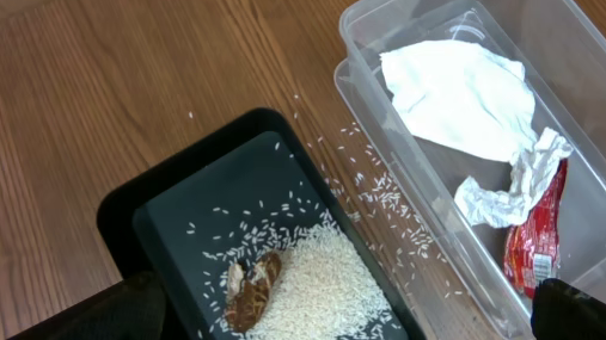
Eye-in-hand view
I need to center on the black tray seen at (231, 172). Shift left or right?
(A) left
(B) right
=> A
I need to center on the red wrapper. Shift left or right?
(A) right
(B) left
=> A
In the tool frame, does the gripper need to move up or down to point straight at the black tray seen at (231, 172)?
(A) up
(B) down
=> B
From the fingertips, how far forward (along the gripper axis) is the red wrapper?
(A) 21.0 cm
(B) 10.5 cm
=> A
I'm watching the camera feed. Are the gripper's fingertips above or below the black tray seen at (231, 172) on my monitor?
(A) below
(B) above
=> A
